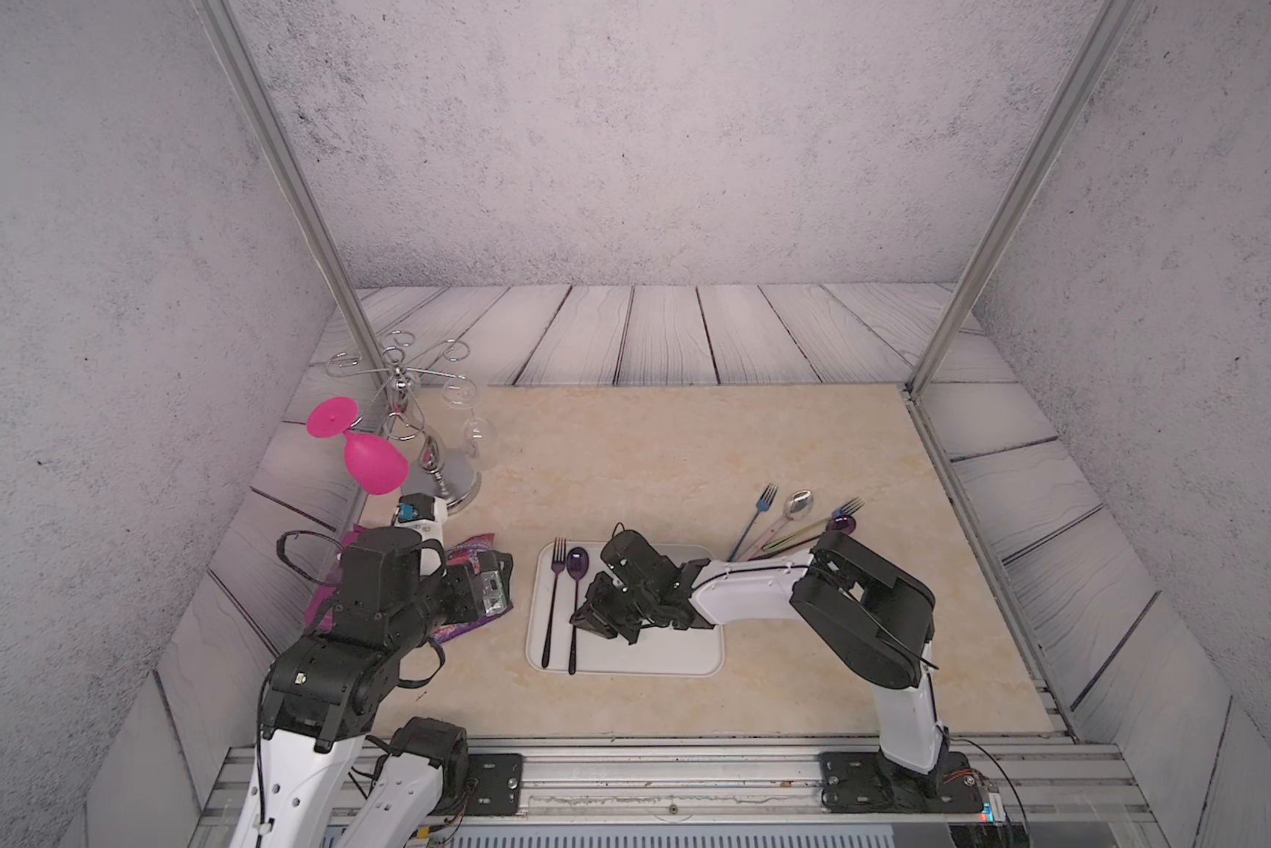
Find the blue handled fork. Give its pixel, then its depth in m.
(764, 501), 1.047 m
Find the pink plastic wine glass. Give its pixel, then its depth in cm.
(376, 463), 87.8 cm
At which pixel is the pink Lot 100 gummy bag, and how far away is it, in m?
(321, 606), 0.486 m
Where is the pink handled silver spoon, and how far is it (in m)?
(798, 505), 1.017 m
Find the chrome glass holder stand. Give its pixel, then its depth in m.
(437, 432), 0.995 m
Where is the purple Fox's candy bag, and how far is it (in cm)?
(463, 550), 95.5 cm
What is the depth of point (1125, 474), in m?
0.76
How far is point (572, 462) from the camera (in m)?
1.12
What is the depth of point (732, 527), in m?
1.01
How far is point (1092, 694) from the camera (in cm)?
81.8
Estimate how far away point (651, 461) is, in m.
1.11
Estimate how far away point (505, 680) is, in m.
0.84
